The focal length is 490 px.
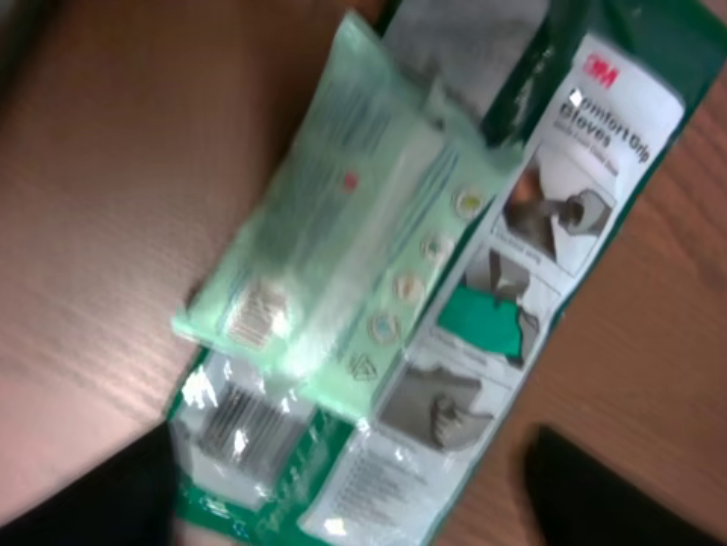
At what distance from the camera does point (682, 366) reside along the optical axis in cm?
25.2

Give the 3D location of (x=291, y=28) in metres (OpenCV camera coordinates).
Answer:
(-0.028, -0.094, 0.187)

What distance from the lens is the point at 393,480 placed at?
0.697 feet

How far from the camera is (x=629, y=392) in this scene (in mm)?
248

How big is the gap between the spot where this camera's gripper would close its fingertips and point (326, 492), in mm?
128

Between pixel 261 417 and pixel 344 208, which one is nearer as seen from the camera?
pixel 344 208

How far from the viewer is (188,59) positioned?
183 millimetres

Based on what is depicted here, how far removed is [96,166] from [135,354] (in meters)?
0.076

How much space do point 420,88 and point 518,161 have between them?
0.151ft

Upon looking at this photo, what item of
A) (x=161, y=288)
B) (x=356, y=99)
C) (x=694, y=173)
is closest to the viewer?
(x=356, y=99)

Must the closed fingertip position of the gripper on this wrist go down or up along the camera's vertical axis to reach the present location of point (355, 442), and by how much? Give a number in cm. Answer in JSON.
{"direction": "down", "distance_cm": 3.7}

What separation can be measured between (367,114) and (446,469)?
0.153 m

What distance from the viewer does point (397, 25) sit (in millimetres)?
186

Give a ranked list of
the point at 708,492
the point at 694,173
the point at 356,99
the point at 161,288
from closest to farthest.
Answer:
the point at 356,99, the point at 161,288, the point at 694,173, the point at 708,492

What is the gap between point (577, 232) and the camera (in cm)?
21.1

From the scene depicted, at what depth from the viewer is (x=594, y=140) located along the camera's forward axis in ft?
0.667

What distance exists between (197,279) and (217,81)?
0.078m

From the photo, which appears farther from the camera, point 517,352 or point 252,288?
point 517,352

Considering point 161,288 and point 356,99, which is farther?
point 161,288

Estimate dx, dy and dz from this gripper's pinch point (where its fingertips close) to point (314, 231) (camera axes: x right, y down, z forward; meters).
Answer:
(-0.013, -0.048, 0.073)

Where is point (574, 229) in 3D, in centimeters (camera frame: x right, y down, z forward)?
(8.9, -1.8, 21.0)

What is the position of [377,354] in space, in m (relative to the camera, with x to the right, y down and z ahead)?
(0.005, 0.031, 0.188)

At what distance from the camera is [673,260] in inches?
9.41

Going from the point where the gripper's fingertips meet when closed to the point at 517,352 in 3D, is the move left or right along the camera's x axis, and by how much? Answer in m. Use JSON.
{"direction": "right", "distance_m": 0.070}

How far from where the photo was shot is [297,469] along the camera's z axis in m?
0.205

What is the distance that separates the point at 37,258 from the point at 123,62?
8.2cm

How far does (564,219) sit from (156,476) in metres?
0.181
